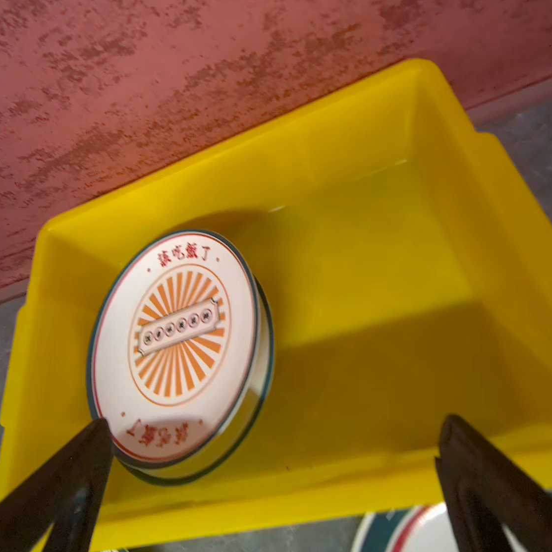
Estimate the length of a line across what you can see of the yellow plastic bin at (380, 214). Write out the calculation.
Real size ≈ 24.2 cm
Opposite edges: (276, 119), (330, 517)
Size in the image = √((330 − 276)² + (517 − 119)²) = 402 px
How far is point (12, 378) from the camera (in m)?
0.26
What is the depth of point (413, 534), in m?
0.21
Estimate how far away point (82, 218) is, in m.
0.31
